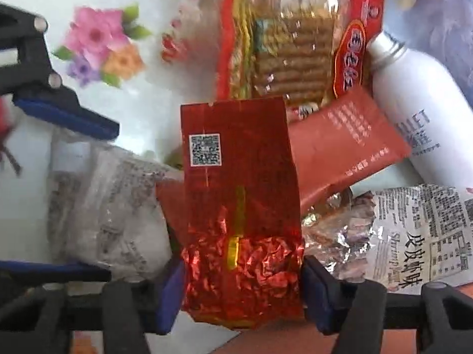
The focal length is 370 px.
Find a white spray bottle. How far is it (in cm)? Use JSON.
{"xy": [431, 107], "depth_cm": 21.5}
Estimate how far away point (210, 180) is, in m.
0.146
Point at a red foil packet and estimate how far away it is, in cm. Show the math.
Position in the image: (238, 187)
Edge pixels: (241, 100), (243, 327)
Size in pixels = √((243 − 241)² + (327 − 100)²) = 227 px
Actual size ≈ 8.8 cm
Depth = focal length × actual size ÷ size in pixels = 370 × 8.8 ÷ 227 = 14.3 cm
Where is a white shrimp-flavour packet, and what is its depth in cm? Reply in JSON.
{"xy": [446, 232], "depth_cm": 18.9}
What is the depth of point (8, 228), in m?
0.180
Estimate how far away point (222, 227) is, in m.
0.143
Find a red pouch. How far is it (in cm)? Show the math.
Position in the image: (341, 147)
Edge pixels: (319, 110), (356, 181)
Size in pixels = √((356 − 319)² + (181 − 110)²) = 80 px
Actual size ≈ 5.0 cm
Depth = focal length × actual size ÷ size in pixels = 370 × 5.0 ÷ 80 = 23.1 cm
